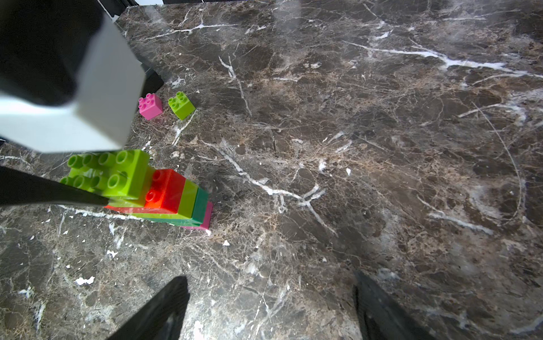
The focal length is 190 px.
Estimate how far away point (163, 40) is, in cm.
45.6
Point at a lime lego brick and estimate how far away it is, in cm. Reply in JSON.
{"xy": [181, 106], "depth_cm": 31.2}
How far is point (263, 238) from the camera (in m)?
0.22
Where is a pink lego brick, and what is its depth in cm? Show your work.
Location: (150, 105)
Opposite edges: (145, 97), (155, 116)
Span in the image = √((155 − 145)² + (116 − 97)²) = 21 px
Actual span ≈ 3.6 cm
Distance = focal length × actual span ÷ span in the image = 190 × 3.6 ÷ 21 = 32.6 cm
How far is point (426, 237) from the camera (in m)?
0.18
